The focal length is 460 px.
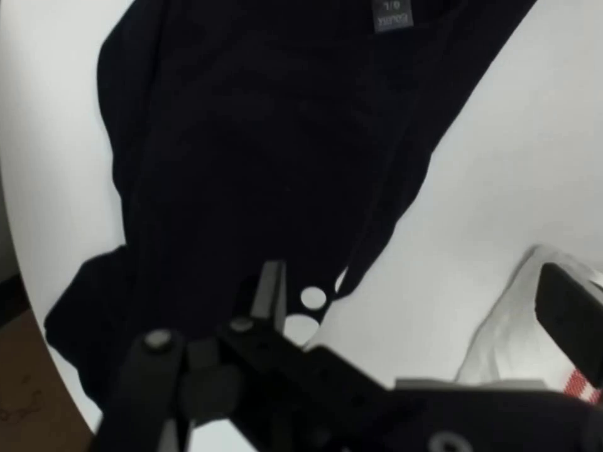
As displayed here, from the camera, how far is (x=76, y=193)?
340 millimetres

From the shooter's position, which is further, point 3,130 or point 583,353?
point 3,130

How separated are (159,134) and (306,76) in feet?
0.34

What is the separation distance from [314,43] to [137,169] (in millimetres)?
144

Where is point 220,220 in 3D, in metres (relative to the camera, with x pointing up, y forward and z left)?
(0.004, 0.310, 0.054)

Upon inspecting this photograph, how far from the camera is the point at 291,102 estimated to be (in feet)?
0.92

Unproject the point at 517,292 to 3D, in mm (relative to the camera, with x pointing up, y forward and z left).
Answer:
(-46, 307, -147)

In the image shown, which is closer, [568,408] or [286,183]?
[568,408]

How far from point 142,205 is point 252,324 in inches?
8.88

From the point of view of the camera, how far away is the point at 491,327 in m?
0.32

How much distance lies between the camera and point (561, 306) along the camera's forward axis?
0.467 ft

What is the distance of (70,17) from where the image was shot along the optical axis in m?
0.30

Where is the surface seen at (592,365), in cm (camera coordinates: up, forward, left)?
(-4.0, 12.8, -8.3)

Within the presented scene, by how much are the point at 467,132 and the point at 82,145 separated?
260 millimetres

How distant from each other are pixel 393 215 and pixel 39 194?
10.09 inches

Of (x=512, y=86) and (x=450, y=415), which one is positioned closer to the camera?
(x=450, y=415)

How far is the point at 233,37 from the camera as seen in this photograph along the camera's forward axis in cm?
28.0

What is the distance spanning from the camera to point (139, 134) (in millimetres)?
311

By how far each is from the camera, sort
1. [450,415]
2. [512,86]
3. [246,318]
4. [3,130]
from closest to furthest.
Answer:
[450,415] < [246,318] < [512,86] < [3,130]

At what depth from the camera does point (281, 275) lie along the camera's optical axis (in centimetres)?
14.7

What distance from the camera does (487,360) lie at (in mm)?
327

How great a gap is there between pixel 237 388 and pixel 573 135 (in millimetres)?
262

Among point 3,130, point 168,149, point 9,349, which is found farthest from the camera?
point 9,349
